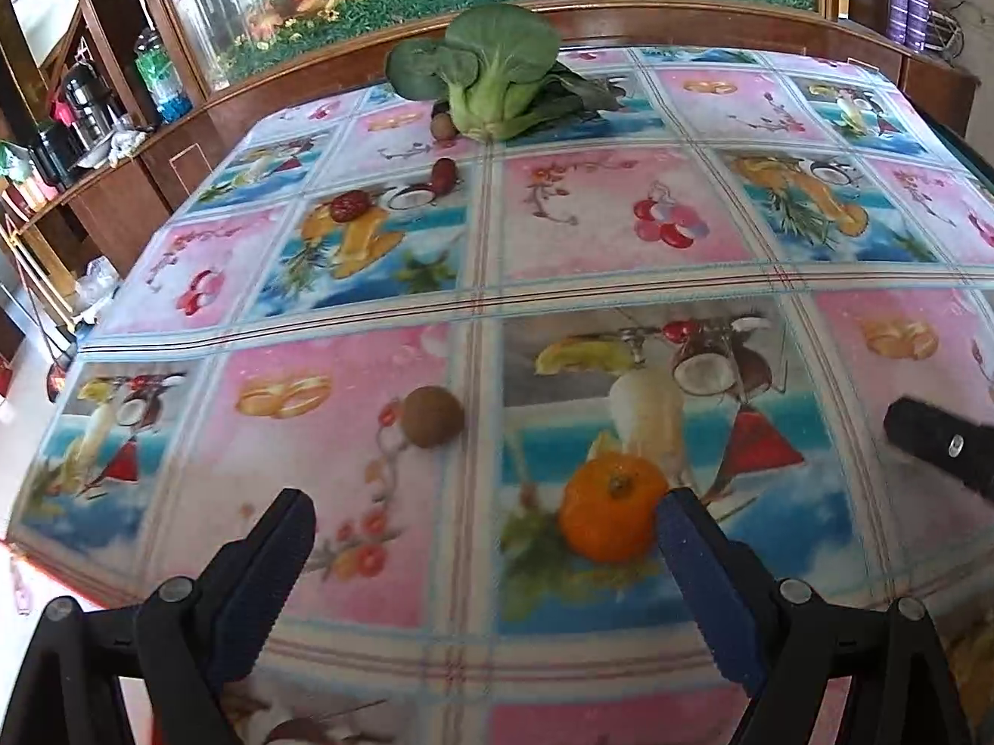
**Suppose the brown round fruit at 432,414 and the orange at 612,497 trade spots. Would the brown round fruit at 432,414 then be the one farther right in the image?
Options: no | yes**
yes

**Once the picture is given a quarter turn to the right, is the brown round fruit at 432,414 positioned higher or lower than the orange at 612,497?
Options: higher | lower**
higher

